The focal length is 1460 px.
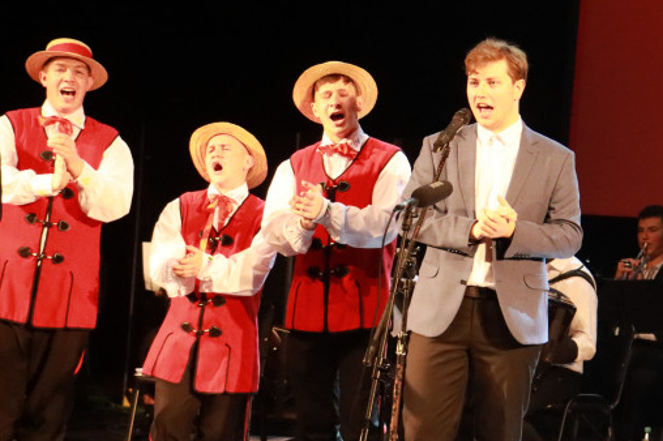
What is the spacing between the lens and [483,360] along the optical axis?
4549 mm

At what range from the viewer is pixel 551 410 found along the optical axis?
275 inches

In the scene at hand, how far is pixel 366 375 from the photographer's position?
476cm

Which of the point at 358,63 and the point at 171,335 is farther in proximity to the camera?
the point at 358,63

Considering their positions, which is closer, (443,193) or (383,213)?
(443,193)

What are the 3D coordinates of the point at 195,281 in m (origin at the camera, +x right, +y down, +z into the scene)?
(-0.50, 0.22, 5.43)

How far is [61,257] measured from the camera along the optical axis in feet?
18.2

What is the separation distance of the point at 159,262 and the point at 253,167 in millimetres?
588

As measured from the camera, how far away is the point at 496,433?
4543 millimetres

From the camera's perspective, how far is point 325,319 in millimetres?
5006

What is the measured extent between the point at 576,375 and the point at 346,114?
7.97 feet

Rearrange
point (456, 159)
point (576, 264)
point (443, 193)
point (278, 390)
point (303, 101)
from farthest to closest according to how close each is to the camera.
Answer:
point (278, 390)
point (576, 264)
point (303, 101)
point (456, 159)
point (443, 193)

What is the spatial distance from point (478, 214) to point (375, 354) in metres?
0.81

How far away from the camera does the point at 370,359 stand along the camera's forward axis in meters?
3.78

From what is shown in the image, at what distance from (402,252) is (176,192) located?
6184 millimetres

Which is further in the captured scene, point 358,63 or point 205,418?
point 358,63

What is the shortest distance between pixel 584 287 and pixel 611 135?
6.68 ft

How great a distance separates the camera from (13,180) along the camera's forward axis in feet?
18.0

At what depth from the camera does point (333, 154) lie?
16.9ft

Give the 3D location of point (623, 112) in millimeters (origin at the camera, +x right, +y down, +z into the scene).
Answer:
(1735, -642, 8608)

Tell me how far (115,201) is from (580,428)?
4.69 meters

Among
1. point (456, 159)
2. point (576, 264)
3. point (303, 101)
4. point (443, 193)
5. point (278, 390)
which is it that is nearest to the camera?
point (443, 193)

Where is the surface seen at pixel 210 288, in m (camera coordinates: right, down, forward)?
(-0.44, 0.25, 5.39)
